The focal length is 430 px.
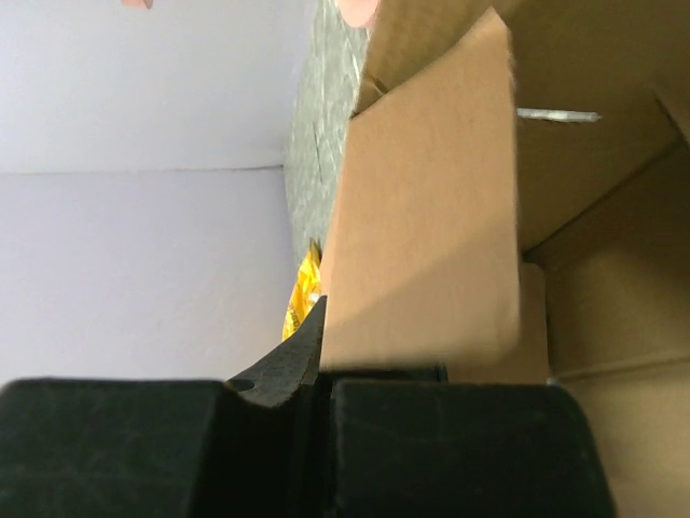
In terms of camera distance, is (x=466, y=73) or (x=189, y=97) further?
(x=189, y=97)

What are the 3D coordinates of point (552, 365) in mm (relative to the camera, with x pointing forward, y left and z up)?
(185, -87, -48)

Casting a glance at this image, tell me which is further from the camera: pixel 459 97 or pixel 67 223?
pixel 67 223

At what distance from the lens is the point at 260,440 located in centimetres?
4.6

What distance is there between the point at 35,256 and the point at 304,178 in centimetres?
50.8

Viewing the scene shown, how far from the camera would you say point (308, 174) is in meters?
0.658

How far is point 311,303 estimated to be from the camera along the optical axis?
1.933 feet

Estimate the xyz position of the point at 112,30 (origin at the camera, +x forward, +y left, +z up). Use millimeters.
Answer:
(553, 317, 298)

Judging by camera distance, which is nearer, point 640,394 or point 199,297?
point 640,394

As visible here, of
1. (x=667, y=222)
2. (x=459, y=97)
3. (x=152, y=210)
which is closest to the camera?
(x=459, y=97)

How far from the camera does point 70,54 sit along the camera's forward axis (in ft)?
1.879

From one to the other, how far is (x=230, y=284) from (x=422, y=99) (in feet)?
2.557

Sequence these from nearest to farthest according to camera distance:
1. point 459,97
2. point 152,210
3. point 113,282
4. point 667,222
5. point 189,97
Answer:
point 459,97 < point 667,222 < point 189,97 < point 113,282 < point 152,210

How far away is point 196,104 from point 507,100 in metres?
0.740

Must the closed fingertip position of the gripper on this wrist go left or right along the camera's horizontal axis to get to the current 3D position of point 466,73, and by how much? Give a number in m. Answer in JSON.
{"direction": "right", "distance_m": 0.027}

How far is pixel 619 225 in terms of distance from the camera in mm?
155

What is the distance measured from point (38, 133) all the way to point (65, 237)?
0.609ft

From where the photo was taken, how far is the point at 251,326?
0.804 metres

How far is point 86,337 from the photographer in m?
0.727

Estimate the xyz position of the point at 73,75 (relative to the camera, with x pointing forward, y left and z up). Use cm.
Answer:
(60.7, 40.5, 26.3)

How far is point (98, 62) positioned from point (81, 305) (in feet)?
1.343

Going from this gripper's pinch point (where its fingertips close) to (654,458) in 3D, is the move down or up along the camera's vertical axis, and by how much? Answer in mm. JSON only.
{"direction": "down", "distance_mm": 50}

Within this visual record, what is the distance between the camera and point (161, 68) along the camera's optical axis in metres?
0.628

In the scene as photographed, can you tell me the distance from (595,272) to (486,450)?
160 millimetres

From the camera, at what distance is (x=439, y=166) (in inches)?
3.20

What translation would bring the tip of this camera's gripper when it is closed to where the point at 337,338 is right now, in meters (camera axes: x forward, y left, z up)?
(-0.061, -0.002, 0.002)

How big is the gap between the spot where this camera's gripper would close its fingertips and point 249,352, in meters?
0.683
